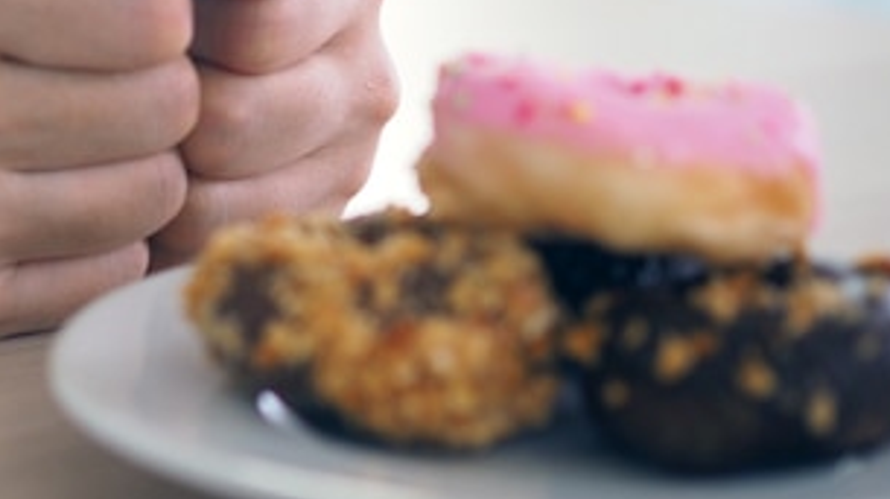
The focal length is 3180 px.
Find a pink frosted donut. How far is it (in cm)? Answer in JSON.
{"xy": [623, 159], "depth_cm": 58.1}
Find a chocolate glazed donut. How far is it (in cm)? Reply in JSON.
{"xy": [742, 357], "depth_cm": 56.1}
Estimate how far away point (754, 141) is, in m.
0.587
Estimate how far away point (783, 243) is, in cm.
58.5
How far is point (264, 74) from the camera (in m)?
0.735
